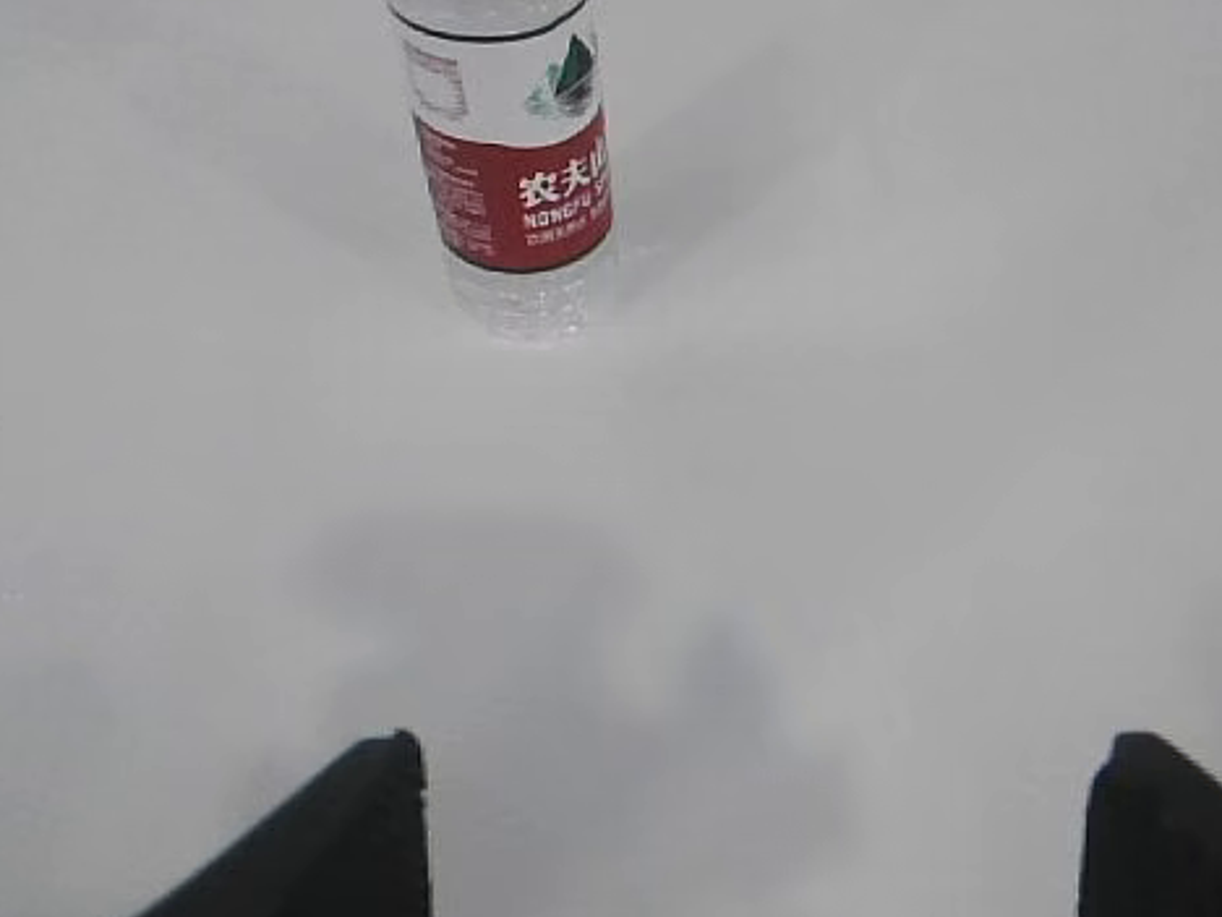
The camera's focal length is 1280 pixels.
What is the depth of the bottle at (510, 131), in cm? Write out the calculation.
Actual size ~ 5.7 cm
Opposite edges: (421, 139), (601, 123)
Apparent size = sqrt((601 - 421)**2 + (139 - 123)**2) = 181 px
Depth = focal length * actual size / apparent size = 1280 * 5.7 / 181 = 40.3 cm
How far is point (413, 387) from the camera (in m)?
0.459
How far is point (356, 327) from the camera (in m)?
0.476
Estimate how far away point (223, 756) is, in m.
0.363
